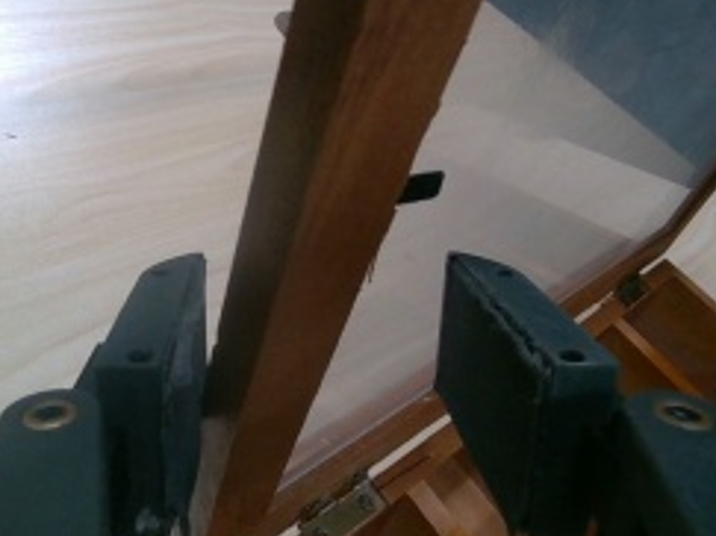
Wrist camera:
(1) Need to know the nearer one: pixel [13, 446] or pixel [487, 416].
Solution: pixel [13, 446]
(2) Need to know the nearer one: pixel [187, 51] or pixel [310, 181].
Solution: pixel [310, 181]
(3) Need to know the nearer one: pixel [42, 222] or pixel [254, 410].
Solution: pixel [254, 410]
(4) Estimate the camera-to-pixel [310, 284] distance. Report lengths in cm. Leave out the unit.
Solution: 7.3
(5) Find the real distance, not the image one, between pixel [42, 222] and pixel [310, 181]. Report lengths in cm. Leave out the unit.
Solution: 20.7
